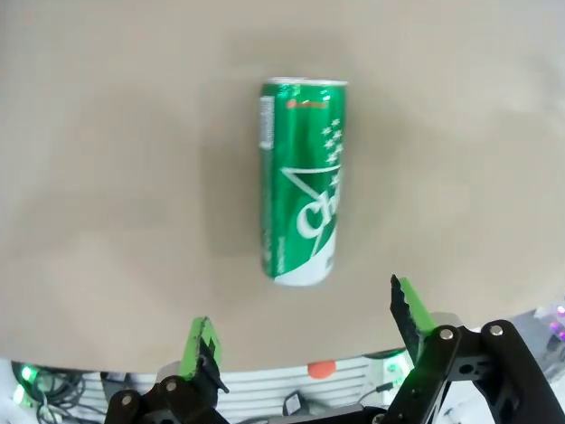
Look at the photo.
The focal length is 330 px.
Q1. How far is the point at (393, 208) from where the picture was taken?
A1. Approximately 10.6 inches.

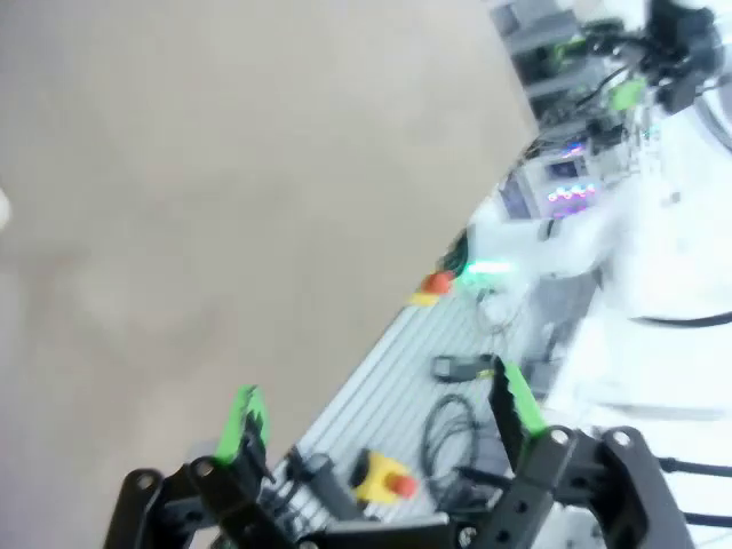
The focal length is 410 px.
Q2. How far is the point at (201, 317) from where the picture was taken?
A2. Approximately 14.4 inches.

